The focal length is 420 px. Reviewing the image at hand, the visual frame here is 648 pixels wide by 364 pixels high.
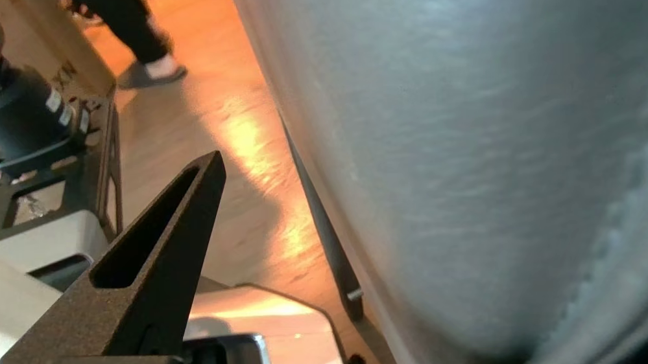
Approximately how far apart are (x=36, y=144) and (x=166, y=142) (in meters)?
0.842

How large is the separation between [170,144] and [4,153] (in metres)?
0.826

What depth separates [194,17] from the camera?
5.974ft

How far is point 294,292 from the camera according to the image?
874 millimetres

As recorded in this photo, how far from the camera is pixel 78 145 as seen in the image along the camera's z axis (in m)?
0.489

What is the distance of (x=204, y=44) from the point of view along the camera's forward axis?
5.421 ft

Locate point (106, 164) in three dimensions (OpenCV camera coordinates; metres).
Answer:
(-0.238, -0.020, 0.476)

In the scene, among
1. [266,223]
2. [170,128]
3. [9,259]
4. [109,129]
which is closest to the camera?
[9,259]

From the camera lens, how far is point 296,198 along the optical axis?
3.399 feet

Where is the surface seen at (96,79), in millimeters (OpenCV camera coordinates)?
(-818, -370, 1560)

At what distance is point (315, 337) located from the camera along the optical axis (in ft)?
1.774

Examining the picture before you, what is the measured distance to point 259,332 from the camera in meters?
0.555

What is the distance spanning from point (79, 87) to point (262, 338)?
1302mm

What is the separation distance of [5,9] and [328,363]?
4.405 feet

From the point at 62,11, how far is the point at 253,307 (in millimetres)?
1366

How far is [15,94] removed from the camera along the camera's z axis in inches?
17.38

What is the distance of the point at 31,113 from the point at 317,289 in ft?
1.899

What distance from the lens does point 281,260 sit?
36.52 inches

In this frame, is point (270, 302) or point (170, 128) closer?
point (270, 302)

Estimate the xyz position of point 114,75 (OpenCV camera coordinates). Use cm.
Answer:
(-79.8, -40.9, 164.6)

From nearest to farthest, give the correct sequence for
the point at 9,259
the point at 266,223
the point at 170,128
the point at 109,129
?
the point at 9,259 < the point at 109,129 < the point at 266,223 < the point at 170,128

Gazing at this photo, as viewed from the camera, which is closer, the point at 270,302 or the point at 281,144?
the point at 270,302

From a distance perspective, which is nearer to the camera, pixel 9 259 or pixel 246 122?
pixel 9 259
